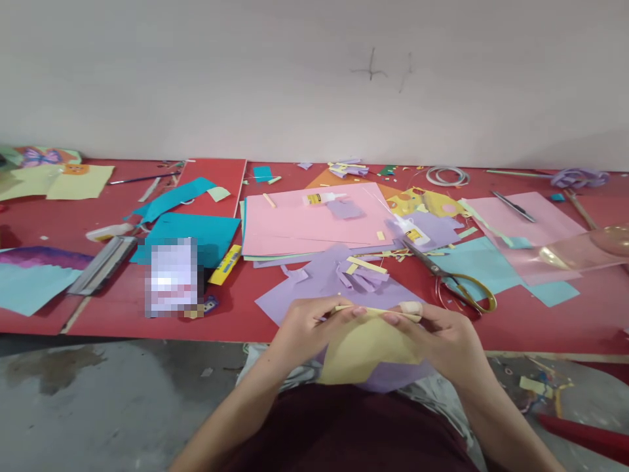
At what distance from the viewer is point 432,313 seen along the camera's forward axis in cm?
21.5

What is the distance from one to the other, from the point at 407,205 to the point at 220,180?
1.508 feet

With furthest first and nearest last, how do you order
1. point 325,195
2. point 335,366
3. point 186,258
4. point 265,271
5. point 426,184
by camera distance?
point 426,184
point 325,195
point 265,271
point 186,258
point 335,366

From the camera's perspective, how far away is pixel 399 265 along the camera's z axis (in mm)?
391

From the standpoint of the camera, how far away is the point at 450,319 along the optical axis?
0.681ft

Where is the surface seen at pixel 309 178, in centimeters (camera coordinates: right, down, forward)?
(-1.3, -19.8, 52.7)

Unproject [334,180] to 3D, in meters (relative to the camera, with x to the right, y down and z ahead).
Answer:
(0.050, -0.184, 0.512)

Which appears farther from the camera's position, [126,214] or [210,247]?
[126,214]

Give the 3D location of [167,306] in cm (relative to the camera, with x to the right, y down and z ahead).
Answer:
(-24.0, 15.2, 34.6)

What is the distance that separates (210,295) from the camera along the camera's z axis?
36.6 centimetres

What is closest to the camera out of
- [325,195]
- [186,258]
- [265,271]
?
[186,258]

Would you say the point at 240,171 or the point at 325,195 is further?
the point at 240,171

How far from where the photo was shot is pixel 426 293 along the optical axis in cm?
35.5

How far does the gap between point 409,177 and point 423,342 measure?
19.30 inches

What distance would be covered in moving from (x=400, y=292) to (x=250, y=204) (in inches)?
15.69

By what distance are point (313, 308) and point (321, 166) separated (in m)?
0.481

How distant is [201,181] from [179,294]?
353mm

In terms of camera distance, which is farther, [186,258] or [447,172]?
[447,172]

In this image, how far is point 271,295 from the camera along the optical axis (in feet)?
1.188

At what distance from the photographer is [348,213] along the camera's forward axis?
0.450 m

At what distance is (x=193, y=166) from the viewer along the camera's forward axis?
1.772 ft

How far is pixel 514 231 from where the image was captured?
0.427 metres

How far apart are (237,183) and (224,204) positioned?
3.41 inches
